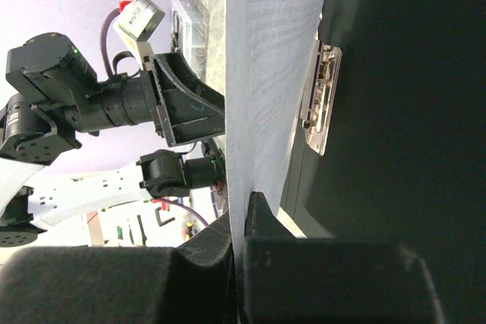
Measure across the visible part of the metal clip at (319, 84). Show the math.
Physical size: about 9.8 cm
Edge pixels: (309, 145), (327, 45)
Size in pixels = sqrt((327 - 309)^2 + (145 - 45)^2) = 102 px
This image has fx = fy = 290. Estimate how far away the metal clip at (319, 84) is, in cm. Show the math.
Depth = focal length * physical size / size in pixels = 290 * 9.8 / 102 = 27.9 cm
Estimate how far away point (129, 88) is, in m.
0.346
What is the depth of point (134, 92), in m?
0.345
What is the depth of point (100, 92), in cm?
34.3
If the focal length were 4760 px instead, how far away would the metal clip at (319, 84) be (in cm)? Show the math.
Depth = focal length * physical size / size in pixels = 4760 * 9.8 / 102 = 457.3 cm
